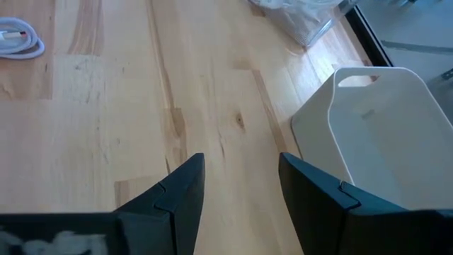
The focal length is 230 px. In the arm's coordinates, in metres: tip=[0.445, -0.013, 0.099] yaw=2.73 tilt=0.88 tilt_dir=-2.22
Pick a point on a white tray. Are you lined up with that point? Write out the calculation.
White tray: pixel (383, 134)
Spot straight below the gripper: (203, 204)
Error right in the picture: about 0.228 m
Error up in the picture: about 0.096 m
Picture right, in the arm's axes = (cos(yaw), sin(yaw)) = (cos(2.73), sin(2.73)) = (-0.916, 0.400)
Picture up, in the arm's axes = (-sin(yaw), cos(yaw)) = (-0.400, -0.916)
Move = error right * picture right + error up * picture up = 0.228 * (-0.916, 0.400) + 0.096 * (-0.400, -0.916) = (-0.247, 0.003) m
Target = tip + move = (0.445, -0.013) + (-0.247, 0.003) = (0.198, -0.010) m
Length of the move = sqrt((-0.247)^2 + 0.003^2) = 0.247 m
Lined up (within 0.02 m)? 0.247 >= 0.02, so no
